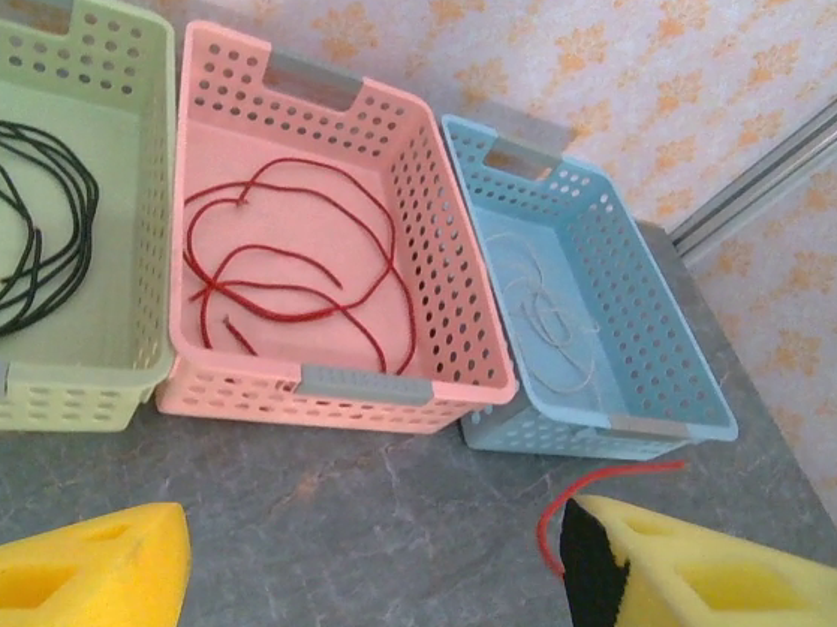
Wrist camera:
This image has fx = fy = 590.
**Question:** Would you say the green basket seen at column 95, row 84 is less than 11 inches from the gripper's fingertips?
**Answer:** no

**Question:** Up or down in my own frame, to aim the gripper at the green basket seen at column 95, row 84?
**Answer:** up

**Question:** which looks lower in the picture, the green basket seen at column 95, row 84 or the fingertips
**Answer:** the fingertips

